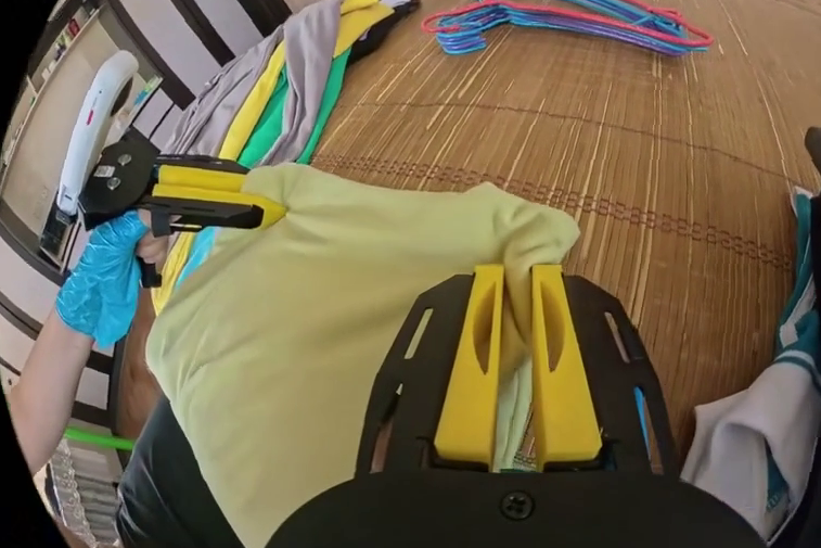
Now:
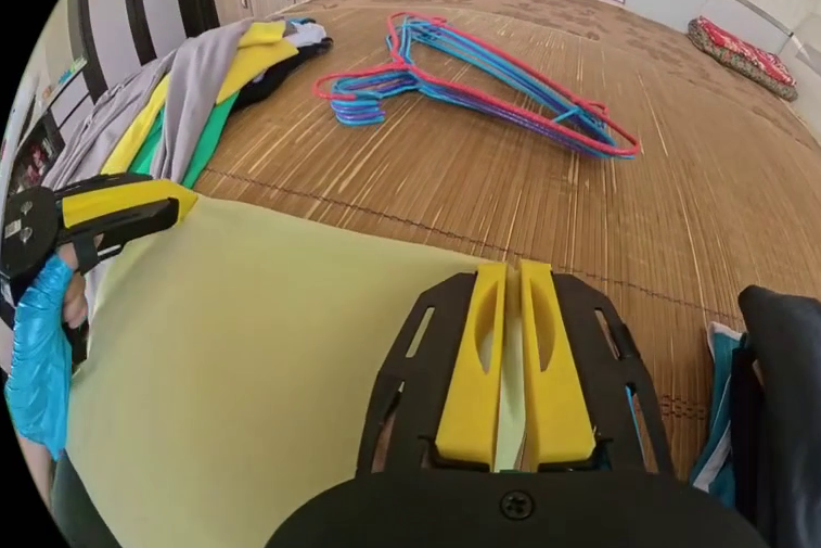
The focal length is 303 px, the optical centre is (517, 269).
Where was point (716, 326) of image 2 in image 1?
[798, 189]
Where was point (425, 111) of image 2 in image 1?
[520, 35]
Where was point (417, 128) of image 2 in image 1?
[515, 48]
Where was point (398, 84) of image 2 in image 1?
[492, 18]
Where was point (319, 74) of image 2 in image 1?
[420, 21]
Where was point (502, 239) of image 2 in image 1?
[598, 116]
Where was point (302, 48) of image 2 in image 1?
[396, 7]
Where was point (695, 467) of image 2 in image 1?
[783, 312]
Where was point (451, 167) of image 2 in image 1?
[549, 71]
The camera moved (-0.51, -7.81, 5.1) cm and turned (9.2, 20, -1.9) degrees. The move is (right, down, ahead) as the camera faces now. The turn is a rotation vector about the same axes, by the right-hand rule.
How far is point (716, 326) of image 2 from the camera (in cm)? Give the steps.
In image 1: (798, 189)
Lens distortion: too large to triangulate
Depth by eye ≈ 23.8 cm
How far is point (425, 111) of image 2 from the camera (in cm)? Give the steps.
In image 1: (520, 35)
Lens distortion: too large to triangulate
Depth by eye ≈ 34.0 cm
